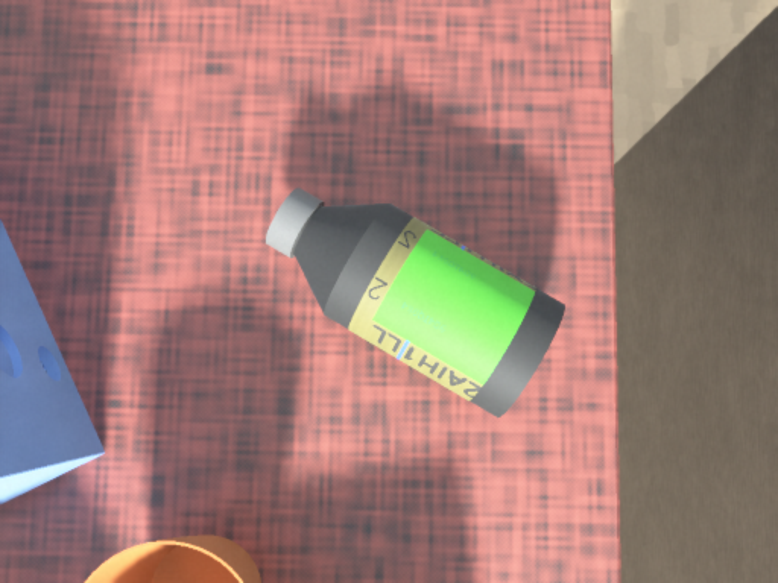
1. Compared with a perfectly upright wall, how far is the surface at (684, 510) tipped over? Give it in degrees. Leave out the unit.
0
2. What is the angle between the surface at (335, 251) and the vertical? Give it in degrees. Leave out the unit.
56
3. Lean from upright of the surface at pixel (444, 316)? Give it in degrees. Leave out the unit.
79
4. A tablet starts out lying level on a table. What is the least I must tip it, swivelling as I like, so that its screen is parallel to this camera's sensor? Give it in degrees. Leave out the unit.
7
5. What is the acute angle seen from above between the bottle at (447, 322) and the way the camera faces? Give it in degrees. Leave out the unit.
59
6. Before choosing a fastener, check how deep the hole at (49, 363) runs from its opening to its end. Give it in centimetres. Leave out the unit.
0.6
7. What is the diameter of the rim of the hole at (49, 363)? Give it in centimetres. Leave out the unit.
1.8
